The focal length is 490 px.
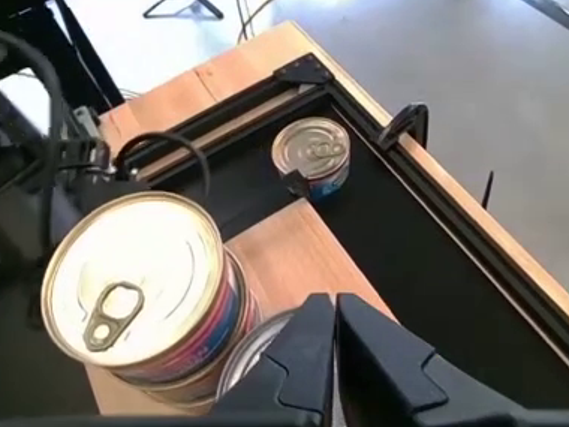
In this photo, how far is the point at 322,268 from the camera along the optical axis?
0.345 m

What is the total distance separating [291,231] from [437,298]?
0.190 meters

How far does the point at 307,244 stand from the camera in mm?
357

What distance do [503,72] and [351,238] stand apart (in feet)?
5.020

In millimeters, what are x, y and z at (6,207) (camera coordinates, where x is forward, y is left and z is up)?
(313, 179, 4)

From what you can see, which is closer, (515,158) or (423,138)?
(423,138)

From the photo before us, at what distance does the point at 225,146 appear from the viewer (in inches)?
23.94

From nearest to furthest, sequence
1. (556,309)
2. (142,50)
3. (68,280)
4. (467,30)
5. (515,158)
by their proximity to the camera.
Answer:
(68,280), (556,309), (515,158), (467,30), (142,50)

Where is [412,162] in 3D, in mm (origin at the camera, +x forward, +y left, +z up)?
(545, -143, 57)

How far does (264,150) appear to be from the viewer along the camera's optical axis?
61.0cm

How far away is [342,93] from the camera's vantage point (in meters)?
0.618

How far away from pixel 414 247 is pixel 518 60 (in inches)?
62.39

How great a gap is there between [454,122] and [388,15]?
0.654m

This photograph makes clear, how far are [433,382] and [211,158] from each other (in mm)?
562

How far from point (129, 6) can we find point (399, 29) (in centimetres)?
132.4

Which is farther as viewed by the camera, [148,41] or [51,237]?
[148,41]

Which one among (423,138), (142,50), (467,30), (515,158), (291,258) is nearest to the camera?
(291,258)

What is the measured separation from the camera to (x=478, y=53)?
1836 millimetres

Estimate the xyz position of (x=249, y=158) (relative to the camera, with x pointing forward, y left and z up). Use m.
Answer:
(0.608, 0.043, 0.068)

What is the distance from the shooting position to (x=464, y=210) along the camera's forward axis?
50.0 cm

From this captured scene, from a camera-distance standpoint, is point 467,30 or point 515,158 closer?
point 515,158

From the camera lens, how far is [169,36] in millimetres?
2218

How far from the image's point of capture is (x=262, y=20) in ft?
7.151
